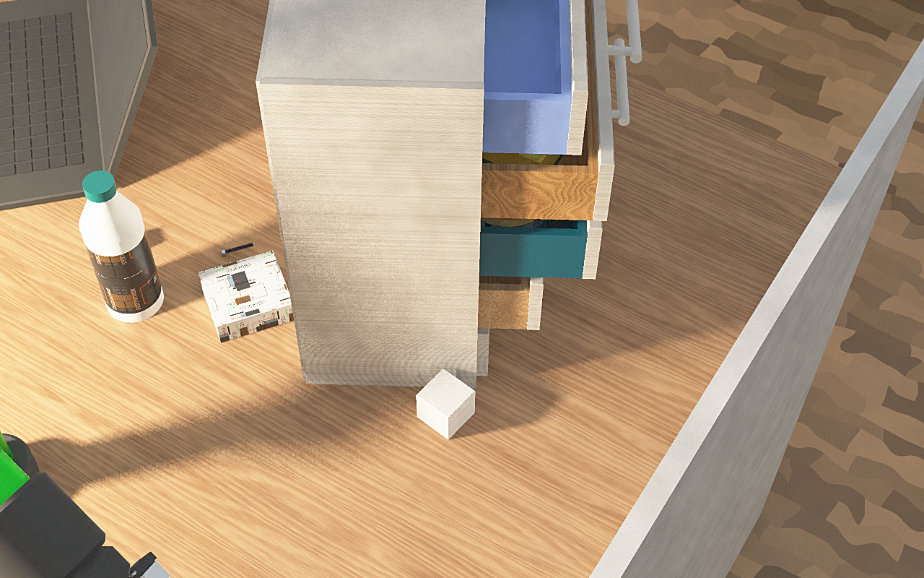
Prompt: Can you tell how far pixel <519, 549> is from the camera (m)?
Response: approximately 1.25 meters

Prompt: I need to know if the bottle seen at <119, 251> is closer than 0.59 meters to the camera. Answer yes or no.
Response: no

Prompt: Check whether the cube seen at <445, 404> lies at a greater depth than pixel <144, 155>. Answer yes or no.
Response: no

